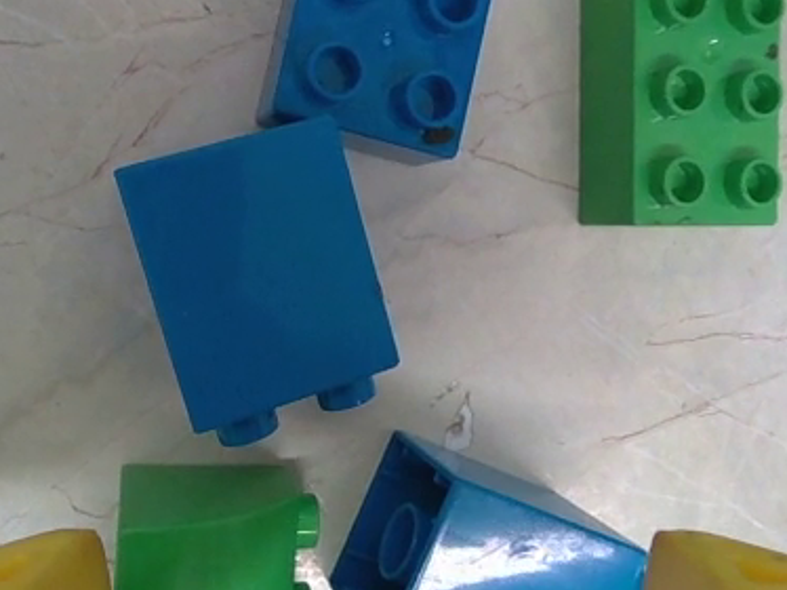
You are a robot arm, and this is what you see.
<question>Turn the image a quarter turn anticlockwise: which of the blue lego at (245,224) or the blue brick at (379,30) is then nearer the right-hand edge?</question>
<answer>the blue lego</answer>
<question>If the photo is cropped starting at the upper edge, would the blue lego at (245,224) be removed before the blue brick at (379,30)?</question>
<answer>no</answer>
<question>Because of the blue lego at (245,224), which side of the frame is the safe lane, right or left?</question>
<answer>right</answer>
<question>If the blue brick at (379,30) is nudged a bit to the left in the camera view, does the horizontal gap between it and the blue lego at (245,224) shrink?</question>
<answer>yes</answer>
